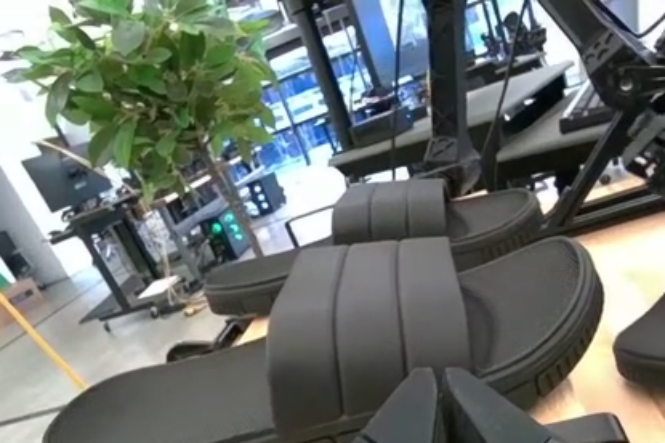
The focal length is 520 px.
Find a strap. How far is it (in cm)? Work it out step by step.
Location: (369, 313)
Edge pixels: (267, 344), (465, 319)
Span in the image = sqrt((465 - 267)**2 + (344 - 319)**2) = 200 px
Real span ~ 6.4 cm
Distance = focal length * real span / span in the image = 520 * 6.4 / 200 = 16.6 cm
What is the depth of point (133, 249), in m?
3.745
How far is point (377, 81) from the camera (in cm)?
106.2
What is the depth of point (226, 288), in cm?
35.6
